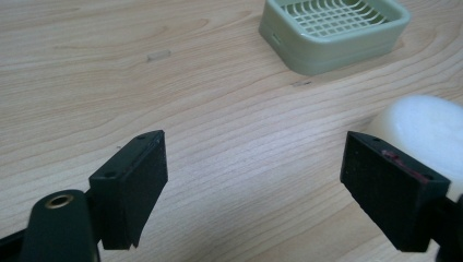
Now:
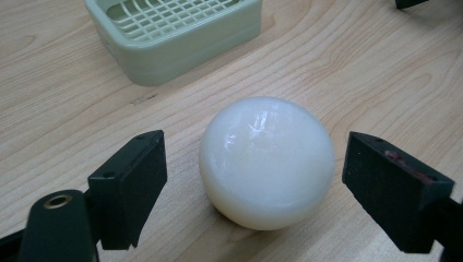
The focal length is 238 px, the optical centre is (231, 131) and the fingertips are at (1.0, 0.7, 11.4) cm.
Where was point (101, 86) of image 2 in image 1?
[265, 67]
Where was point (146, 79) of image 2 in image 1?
[305, 68]
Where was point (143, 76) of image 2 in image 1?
[304, 65]
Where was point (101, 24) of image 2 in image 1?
[281, 17]
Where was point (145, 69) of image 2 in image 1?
[310, 59]
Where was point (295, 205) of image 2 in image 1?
out of view
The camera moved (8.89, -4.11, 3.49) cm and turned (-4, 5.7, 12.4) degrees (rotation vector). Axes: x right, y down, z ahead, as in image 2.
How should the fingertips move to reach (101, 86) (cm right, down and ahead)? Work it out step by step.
Same point in image 1: (265, 67)
Lens distortion: small
Corrected for the turn = (265, 67) rotated by (4, -5.7, -12.4) degrees = (225, 46)
Shift in x = 225 - 101 = 124 px
Pixels from centre = 225 - 231 = -6 px
Depth = (focal length * move right - pixels from centre * move ahead) / shift = (238 * 8.89 - (-6) * 3.49) / 124 = (2115.82 - (-20.94)) / 124 = 2136.76 / 124 = 17.2 cm
Right of the camera ~ -9.5 cm
Down from the camera ~ -3.3 cm
Offset = (right, down, depth) - fingertips = (-9.5, -3.3, 17.2) - (1.0, 0.7, 11.4) = (-10.5, -4.0, 5.8) cm
Between the fingers? no
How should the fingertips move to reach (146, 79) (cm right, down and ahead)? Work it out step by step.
Same point in image 1: (305, 68)
Lens distortion: small
Corrected for the turn = (305, 68) rotated by (4, -5.7, -12.4) degrees = (264, 40)
Shift in x = 264 - 146 = 118 px
Pixels from centre = 264 - 231 = 33 px
Depth = (focal length * move right - pixels from centre * move ahead) / shift = (238 * 8.89 - 33 * 3.49) / 118 = (2115.82 - 115.17) / 118 = 2000.65 / 118 = 17.0 cm
Right of the camera = (x - centre x) * depth / focal length = (146 - 231) * 17.0 / 238 = -6.1 cm
Down from the camera = (y - centre y) * depth / focal length = (79 - 131) * 17.0 / 238 = -3.7 cm
Offset = (right, down, depth) - fingertips = (-6.1, -3.7, 17.0) - (1.0, 0.7, 11.4) = (-7.1, -4.4, 5.6) cm
Between the fingers? no
